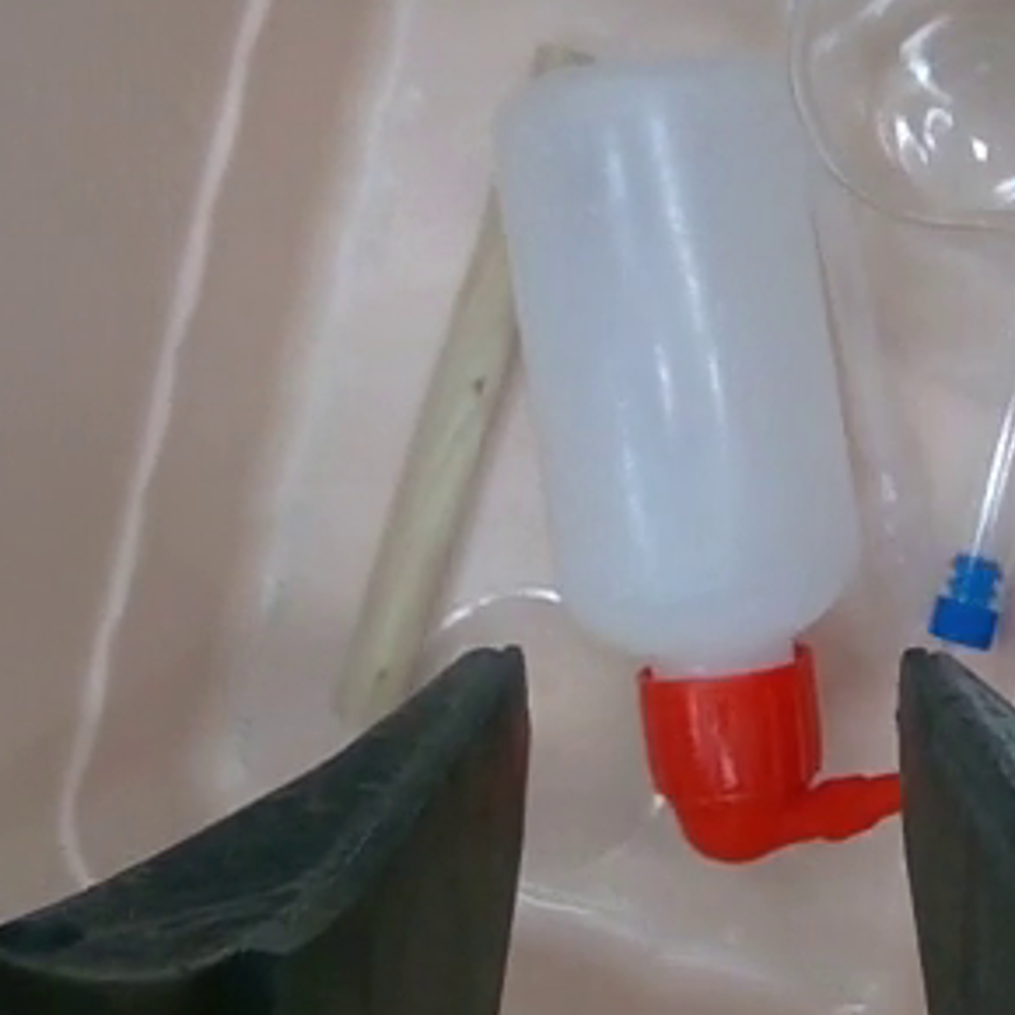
To swap the white squeeze bottle seen at column 656, row 222 and the wooden stick seen at column 481, row 327, which way should someone at the camera slide the wooden stick seen at column 481, row 327, left or right?
right
Suppose the white squeeze bottle seen at column 656, row 222 and the wooden stick seen at column 481, row 327 swapped positions. From the camera's view, which side of the wooden stick seen at column 481, row 327 would the white squeeze bottle seen at column 656, row 222 sit on, right or left?
left
